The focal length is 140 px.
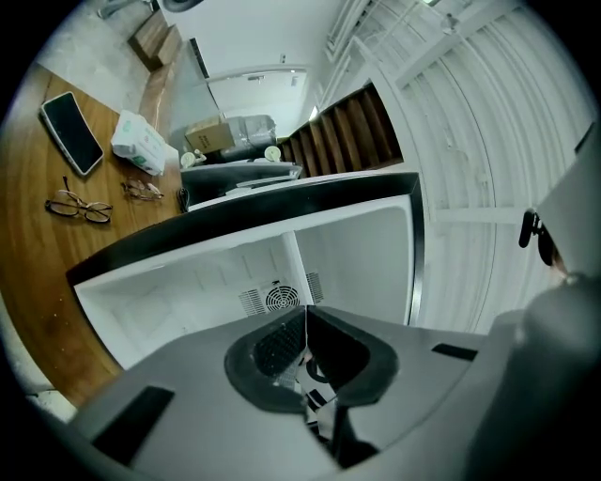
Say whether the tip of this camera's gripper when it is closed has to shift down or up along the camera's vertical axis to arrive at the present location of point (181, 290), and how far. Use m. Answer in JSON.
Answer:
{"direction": "down", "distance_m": 0.072}

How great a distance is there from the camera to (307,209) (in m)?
0.09

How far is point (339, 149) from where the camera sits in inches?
82.54

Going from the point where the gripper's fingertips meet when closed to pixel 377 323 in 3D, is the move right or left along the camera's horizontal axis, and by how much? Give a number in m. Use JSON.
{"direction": "right", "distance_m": 0.036}

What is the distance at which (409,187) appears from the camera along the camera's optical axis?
0.11 metres

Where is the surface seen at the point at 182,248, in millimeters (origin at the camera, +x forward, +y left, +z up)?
(76, 79, -7)

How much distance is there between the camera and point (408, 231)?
12.2 centimetres

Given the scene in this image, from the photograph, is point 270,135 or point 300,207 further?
point 270,135

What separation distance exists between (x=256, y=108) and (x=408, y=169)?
3647 mm

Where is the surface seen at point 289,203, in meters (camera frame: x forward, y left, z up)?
(0.089, 0.009, 0.022)

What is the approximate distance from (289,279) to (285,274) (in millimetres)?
15

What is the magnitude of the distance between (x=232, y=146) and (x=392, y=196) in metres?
1.96

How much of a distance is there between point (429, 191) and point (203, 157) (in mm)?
2501

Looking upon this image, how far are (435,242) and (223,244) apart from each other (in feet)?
6.69

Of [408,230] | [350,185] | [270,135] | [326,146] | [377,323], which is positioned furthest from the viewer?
[326,146]

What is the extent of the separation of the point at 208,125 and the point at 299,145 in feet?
6.11

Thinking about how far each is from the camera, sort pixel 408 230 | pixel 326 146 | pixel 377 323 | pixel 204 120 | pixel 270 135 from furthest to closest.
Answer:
pixel 326 146, pixel 270 135, pixel 204 120, pixel 408 230, pixel 377 323

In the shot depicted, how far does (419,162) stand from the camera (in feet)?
3.89

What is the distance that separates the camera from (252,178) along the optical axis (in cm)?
109.9

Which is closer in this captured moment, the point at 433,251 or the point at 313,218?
the point at 313,218

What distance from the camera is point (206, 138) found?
1229 mm

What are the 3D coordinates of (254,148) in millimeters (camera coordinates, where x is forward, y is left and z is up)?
(1798, 713, 1285)

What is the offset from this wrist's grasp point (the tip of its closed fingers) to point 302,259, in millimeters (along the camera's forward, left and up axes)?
(214, 9, 1)

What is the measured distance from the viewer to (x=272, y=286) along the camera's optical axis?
0.31 meters

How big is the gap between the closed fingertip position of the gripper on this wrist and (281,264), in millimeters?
200

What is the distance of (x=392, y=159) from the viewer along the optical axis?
156.2cm

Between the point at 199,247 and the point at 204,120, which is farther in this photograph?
the point at 204,120
